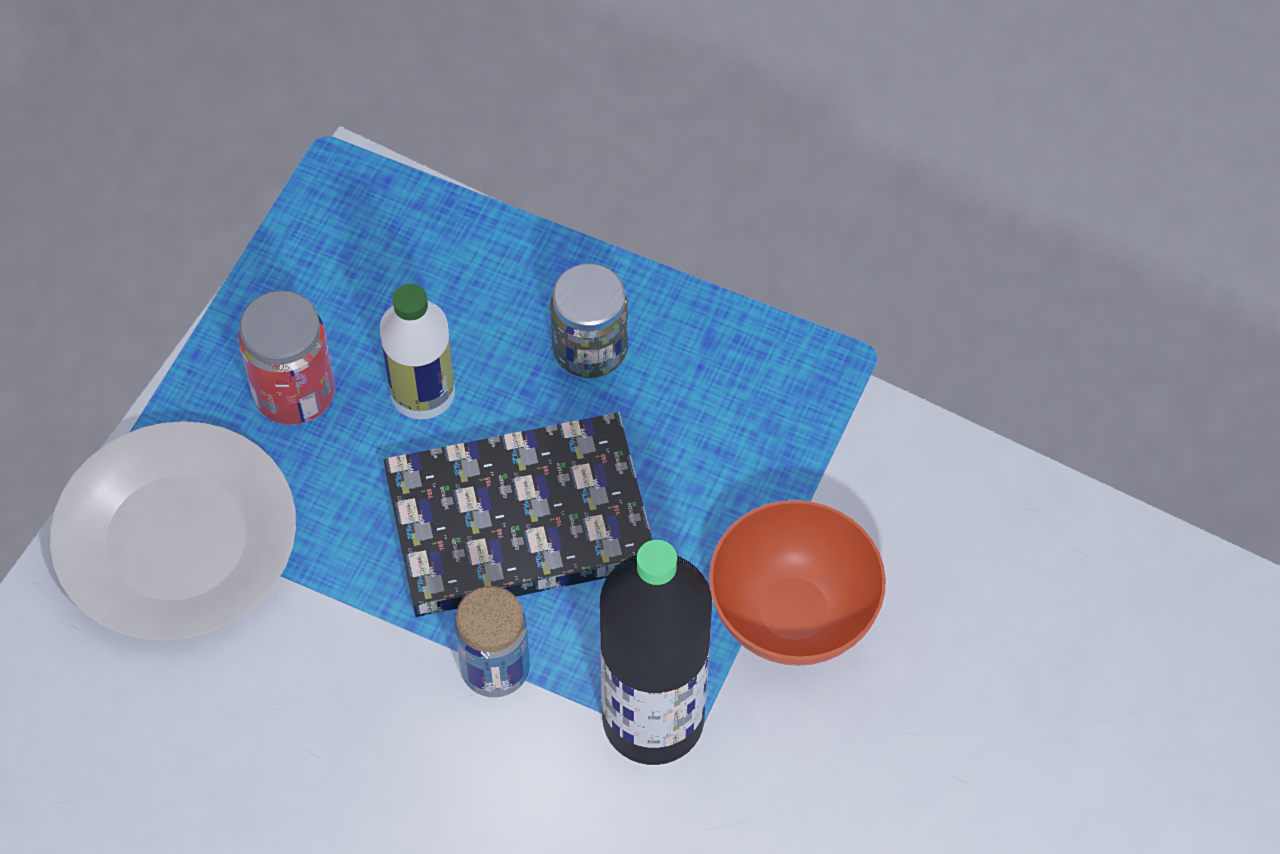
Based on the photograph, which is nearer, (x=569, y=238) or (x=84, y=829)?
(x=84, y=829)

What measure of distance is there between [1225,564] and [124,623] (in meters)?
0.969

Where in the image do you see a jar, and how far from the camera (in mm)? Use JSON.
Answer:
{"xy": [492, 641], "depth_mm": 2149}

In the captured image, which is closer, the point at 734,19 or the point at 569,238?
the point at 569,238

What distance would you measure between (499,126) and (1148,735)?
4.563 feet

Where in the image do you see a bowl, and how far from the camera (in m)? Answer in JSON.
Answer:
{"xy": [797, 582], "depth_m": 2.293}

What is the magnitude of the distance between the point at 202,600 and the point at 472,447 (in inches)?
10.79

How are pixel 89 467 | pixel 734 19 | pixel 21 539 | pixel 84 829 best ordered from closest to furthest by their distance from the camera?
1. pixel 84 829
2. pixel 89 467
3. pixel 21 539
4. pixel 734 19

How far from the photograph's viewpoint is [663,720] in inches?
83.80

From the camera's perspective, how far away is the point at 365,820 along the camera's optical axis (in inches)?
86.17

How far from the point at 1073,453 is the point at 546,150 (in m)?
0.764

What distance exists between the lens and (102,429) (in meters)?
3.083

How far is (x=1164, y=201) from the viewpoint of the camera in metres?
3.246

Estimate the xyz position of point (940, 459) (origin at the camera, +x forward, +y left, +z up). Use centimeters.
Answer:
(235.8, -27.2, -2.9)

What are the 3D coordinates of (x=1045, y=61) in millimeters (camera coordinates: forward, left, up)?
(3350, -522, 471)

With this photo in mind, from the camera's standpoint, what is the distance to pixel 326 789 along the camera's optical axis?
2.202 m

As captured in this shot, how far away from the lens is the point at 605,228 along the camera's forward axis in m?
3.223

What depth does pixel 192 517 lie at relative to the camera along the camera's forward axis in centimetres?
232.1

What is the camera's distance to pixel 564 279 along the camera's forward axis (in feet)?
7.657
